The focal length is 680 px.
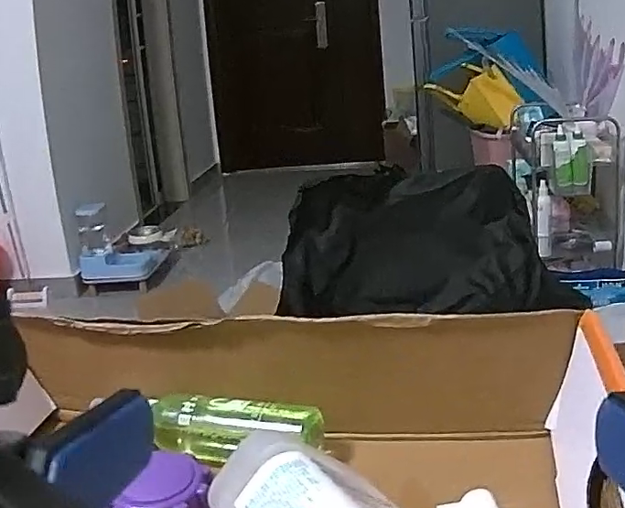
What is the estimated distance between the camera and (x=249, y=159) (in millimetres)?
4729

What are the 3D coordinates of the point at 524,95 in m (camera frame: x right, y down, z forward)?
(0.741, -0.557, 2.271)

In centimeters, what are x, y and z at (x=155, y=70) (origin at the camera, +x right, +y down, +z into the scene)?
(-93.5, -106.5, 382.4)

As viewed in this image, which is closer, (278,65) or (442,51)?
(442,51)

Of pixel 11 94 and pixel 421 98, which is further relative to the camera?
pixel 421 98

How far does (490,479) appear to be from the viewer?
299 millimetres

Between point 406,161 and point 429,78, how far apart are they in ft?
4.190

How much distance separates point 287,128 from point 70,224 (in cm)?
219.5

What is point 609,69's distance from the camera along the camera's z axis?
5.839ft

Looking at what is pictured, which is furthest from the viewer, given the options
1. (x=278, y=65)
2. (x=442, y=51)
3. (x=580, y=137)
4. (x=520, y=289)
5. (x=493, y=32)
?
(x=278, y=65)

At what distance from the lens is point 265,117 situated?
15.154 ft

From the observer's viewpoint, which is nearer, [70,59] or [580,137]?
[580,137]

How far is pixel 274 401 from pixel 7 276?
8.814 ft

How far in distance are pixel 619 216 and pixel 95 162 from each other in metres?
2.252

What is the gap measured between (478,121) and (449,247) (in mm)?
1267

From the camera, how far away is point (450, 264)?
134.3 cm

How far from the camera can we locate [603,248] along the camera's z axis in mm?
1793

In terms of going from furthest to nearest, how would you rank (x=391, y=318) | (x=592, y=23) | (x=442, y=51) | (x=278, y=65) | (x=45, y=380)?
(x=278, y=65) → (x=442, y=51) → (x=592, y=23) → (x=45, y=380) → (x=391, y=318)

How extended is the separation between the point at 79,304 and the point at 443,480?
2505 mm

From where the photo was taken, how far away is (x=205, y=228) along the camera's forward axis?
3480mm

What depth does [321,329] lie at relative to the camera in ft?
1.082

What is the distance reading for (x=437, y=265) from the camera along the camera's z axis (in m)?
1.349

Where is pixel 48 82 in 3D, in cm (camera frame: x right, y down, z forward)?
(-106.9, -67.4, 253.6)
